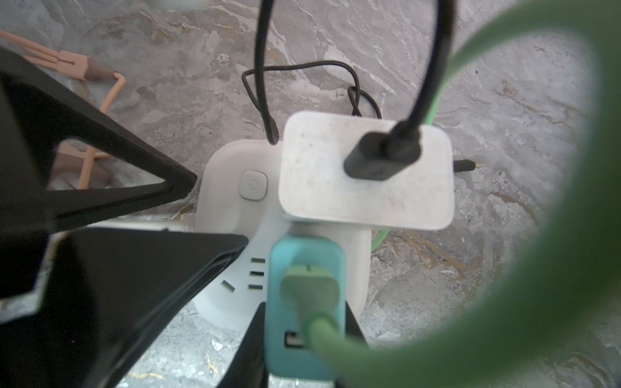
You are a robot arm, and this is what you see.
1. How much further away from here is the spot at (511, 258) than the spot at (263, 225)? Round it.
Around 4 centimeters.
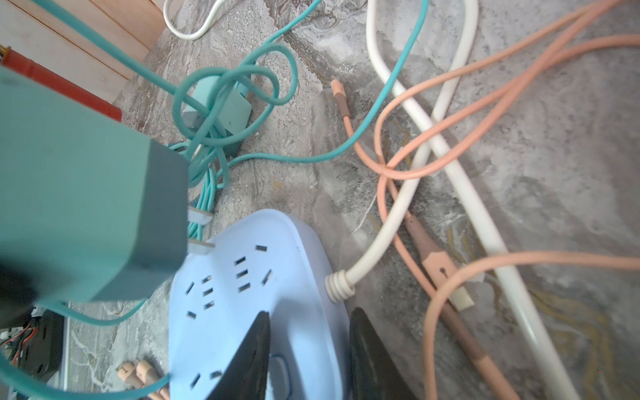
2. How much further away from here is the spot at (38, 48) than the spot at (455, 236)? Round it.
Around 26 centimeters.
